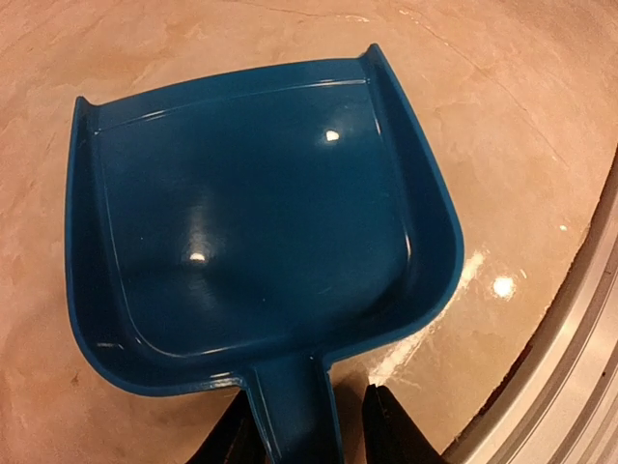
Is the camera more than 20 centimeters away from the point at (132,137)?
No
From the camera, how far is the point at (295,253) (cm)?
10 centimeters
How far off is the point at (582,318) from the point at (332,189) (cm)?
12 centimeters
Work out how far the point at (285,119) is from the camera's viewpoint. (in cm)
11 centimeters
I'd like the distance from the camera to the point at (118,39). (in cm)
13 centimeters
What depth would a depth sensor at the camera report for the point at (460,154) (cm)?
12 centimeters
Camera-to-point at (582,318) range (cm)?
11 centimeters
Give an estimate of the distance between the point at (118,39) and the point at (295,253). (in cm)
14 centimeters
